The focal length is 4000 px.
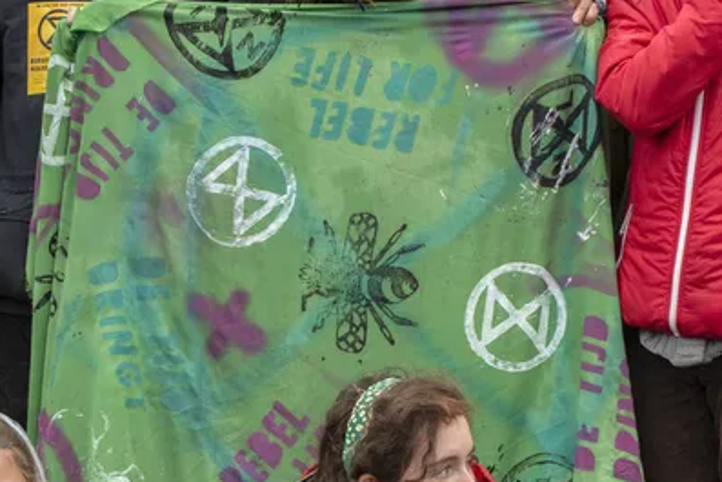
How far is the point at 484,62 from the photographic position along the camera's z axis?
9458 mm

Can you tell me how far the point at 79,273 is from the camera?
945 cm

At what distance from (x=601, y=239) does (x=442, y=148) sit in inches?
18.7

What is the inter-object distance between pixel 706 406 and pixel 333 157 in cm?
108

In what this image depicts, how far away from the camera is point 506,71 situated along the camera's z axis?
9444 mm

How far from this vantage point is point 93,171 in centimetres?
949

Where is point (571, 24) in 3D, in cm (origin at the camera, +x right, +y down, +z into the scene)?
(49, -51, 938)

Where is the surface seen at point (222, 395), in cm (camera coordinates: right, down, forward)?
(-33, 37, 953)

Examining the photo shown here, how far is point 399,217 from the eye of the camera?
9502mm

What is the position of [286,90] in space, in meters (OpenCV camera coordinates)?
(-0.18, -0.36, 9.55)

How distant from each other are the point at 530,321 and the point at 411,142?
515 millimetres

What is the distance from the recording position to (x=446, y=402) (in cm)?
779

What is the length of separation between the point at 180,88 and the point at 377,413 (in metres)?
1.94

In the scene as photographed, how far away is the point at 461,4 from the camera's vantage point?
372 inches

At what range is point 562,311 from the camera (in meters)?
9.38

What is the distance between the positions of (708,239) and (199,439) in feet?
4.62

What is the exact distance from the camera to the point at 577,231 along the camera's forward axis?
368 inches

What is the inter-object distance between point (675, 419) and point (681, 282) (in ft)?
1.57
